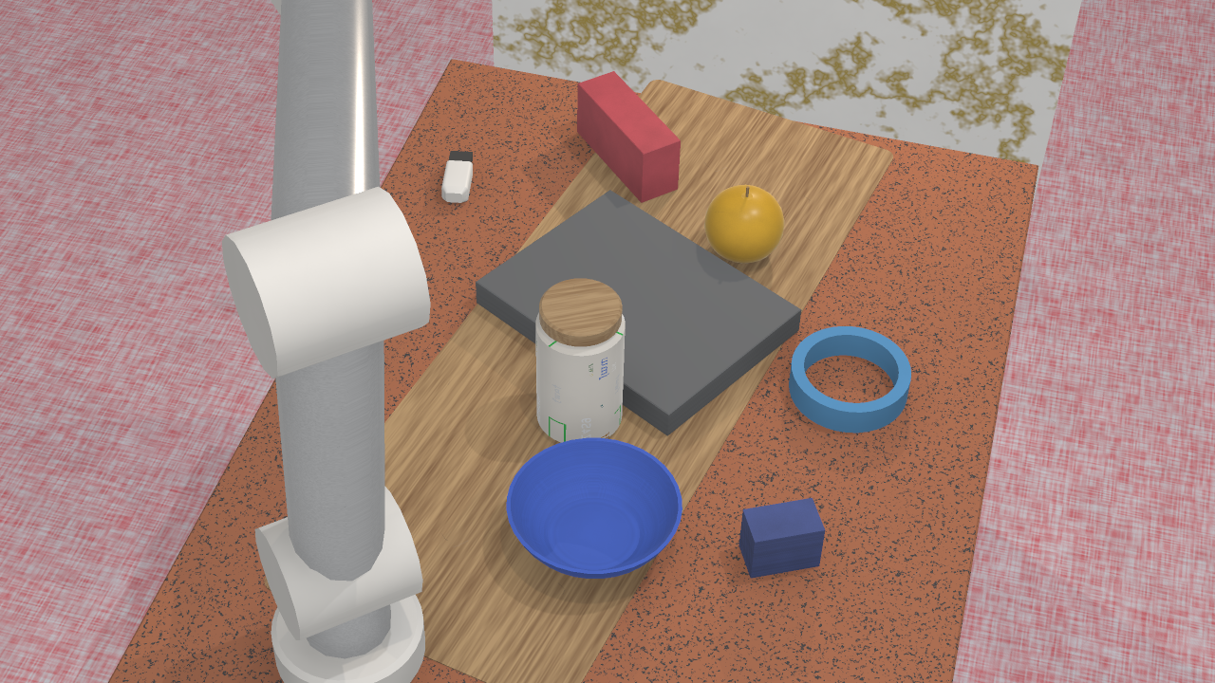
Would you say the block seen at <628, 137> lies more than 4 m from where the camera is?
Answer:
No.
How far from the camera would you say the bowl seen at <594, 507> is?
Answer:
It's roughly 1.41 m from the lens.
please estimate depth for the box seen at <664, 303>
Answer:
1.54 m or so.
Which one's nearer, the point at <309, 345> or the point at <345, 647>?
Answer:
The point at <309, 345> is nearer the lens.
Please estimate how far the bowl seen at <594, 507> lies from the block seen at <628, 137>.
Answer:
Roughly 0.38 m.
